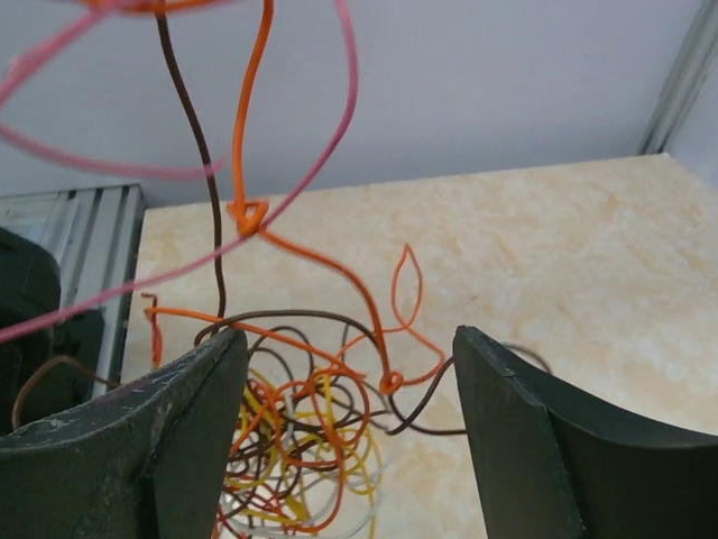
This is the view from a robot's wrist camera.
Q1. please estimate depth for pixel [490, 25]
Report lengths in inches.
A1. 22.0 in

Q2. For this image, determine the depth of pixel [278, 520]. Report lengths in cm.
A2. 30.4 cm

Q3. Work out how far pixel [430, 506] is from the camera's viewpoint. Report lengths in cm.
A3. 31.8 cm

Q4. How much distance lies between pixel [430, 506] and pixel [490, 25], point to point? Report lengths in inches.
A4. 20.2 in

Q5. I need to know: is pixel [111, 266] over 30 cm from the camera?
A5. yep

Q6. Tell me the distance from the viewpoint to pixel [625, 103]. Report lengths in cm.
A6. 67.1 cm

